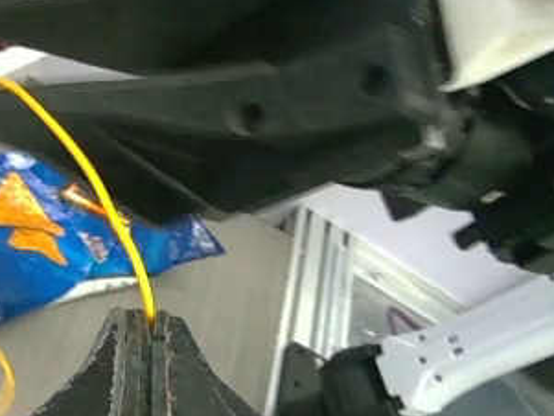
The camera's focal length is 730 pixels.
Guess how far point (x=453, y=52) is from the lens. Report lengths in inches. 8.0
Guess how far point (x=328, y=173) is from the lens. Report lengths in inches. 8.0
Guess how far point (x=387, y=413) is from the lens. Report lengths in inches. 23.9
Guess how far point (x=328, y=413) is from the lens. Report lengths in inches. 25.6
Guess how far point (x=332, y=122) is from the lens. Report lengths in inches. 7.3
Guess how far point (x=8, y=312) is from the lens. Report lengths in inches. 21.5
